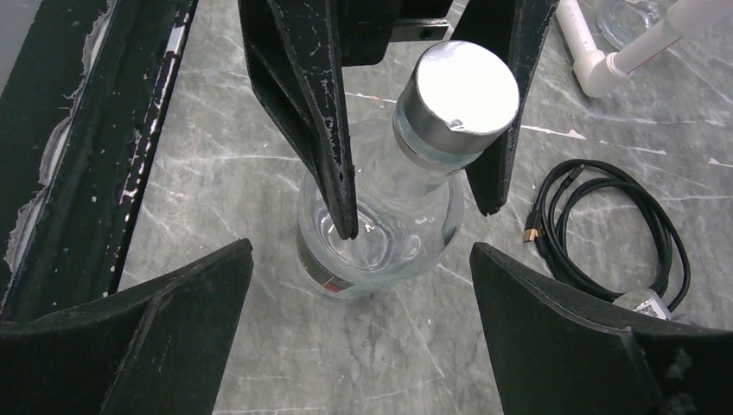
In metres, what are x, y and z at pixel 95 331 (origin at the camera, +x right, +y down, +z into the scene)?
(-0.051, 0.023, 0.068)

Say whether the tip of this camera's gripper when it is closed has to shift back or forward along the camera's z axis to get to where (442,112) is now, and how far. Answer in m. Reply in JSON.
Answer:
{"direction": "back", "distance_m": 0.046}

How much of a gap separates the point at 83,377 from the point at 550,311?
0.092 meters

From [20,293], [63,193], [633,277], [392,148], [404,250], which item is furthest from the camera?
[633,277]

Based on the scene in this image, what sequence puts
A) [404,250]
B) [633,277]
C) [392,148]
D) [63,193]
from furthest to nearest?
[633,277] > [63,193] > [404,250] > [392,148]

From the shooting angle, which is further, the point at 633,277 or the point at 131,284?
the point at 633,277

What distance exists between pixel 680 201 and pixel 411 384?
37.6 cm

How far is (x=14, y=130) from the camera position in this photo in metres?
0.296

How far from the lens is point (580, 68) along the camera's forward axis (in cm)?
43.0

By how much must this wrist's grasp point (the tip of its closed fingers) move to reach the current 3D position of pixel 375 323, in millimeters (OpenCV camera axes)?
(8, 81, 167)

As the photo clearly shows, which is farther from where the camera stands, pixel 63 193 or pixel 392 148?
pixel 63 193

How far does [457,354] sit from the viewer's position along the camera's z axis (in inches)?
12.72

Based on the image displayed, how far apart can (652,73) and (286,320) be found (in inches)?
21.02

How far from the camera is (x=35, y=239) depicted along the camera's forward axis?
0.279m

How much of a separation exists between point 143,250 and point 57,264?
5.8cm

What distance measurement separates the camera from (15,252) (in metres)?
0.273

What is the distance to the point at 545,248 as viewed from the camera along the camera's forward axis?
365 millimetres

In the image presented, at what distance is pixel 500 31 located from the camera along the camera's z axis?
0.423ft

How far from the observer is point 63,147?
301 mm

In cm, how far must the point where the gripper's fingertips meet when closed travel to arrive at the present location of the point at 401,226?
3.0

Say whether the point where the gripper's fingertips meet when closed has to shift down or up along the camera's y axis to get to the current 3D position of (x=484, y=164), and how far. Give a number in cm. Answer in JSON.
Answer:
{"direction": "up", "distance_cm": 3.5}

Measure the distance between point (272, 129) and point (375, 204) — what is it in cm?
21.8

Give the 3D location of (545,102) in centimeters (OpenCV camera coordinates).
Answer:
(19.7, -11.8, 42.7)

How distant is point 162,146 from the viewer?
322mm

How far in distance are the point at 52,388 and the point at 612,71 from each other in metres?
0.485

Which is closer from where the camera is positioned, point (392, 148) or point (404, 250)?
point (392, 148)

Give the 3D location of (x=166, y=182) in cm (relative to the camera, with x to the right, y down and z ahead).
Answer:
(-17.4, -1.9, 31.4)
